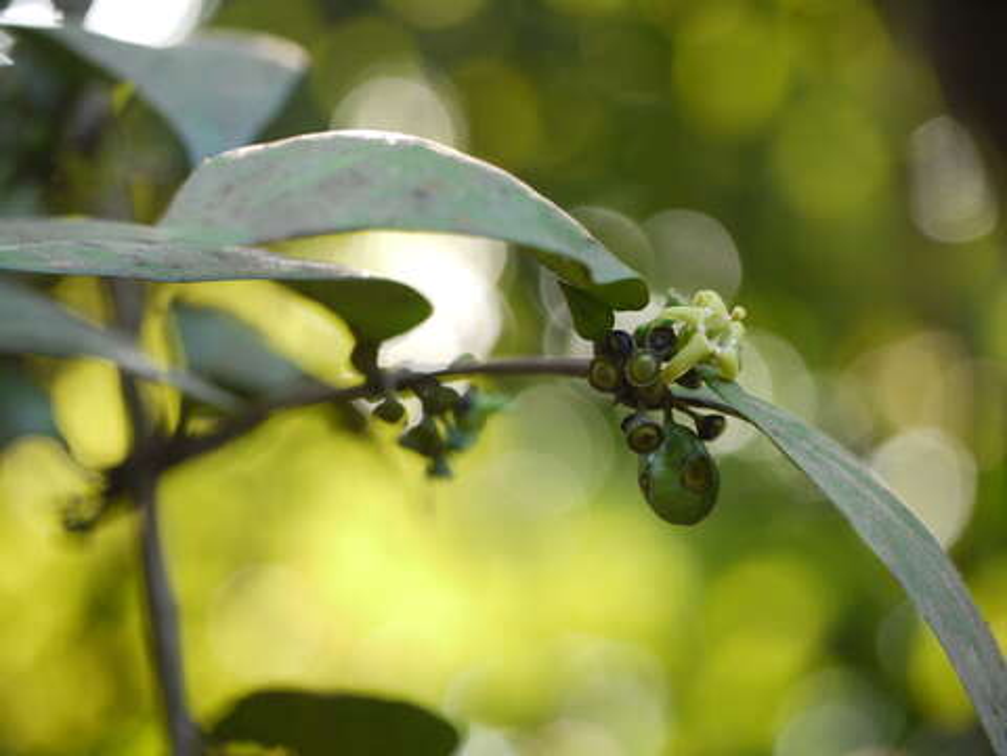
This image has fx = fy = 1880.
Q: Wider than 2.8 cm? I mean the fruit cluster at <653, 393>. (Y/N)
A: N
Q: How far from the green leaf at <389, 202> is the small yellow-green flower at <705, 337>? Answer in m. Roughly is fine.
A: about 0.04 m
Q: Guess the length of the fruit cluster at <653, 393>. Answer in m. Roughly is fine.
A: about 0.02 m
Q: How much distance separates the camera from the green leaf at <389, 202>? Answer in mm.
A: about 142 mm
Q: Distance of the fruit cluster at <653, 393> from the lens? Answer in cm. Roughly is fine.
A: about 17 cm
